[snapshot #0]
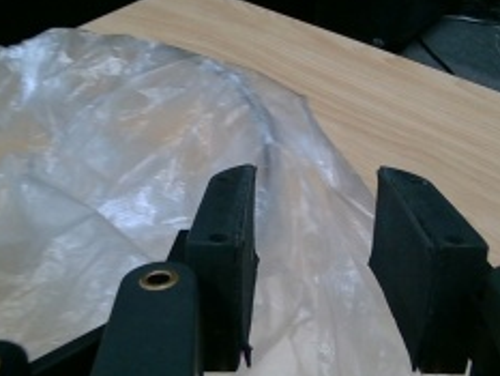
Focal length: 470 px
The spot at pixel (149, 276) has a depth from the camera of 0.069 m.
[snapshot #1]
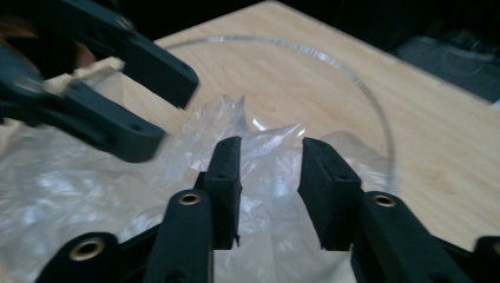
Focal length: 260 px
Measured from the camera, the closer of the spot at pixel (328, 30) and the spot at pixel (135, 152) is the spot at pixel (135, 152).
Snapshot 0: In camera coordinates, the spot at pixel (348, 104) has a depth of 0.416 m.
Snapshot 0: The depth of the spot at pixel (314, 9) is 1.523 m.
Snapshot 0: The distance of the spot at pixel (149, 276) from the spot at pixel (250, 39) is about 0.477 m.
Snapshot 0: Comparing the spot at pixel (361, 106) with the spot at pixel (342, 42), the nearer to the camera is the spot at pixel (361, 106).
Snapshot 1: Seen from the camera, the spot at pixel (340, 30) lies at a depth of 1.426 m.
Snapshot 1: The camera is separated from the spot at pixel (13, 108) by 0.085 m.
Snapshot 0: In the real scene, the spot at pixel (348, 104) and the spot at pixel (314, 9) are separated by 1.228 m, point to point.
